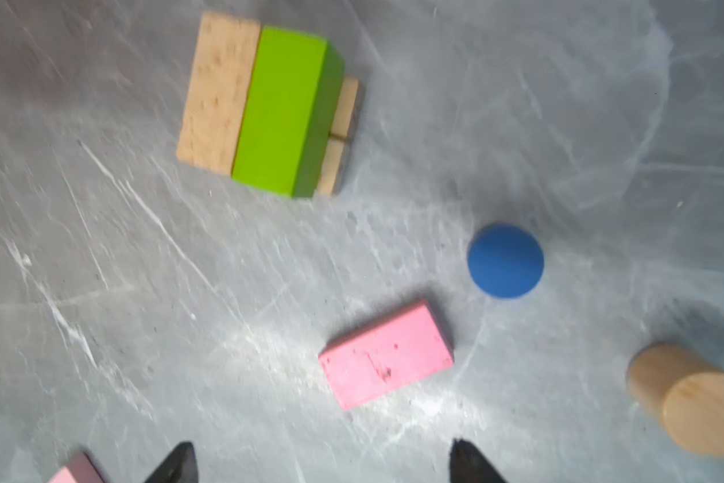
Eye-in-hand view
- Looking at this photo, what's the depth of the blue cylinder at (506, 253) in centimetres? Digits only.
= 16
- Give me a length estimate for the pink slab at (388, 356). Report lengths in centimetres. Digits only.
= 6
- How far back from the lens is the lime-green bar at (299, 64) in centimetres? Digits only.
= 15
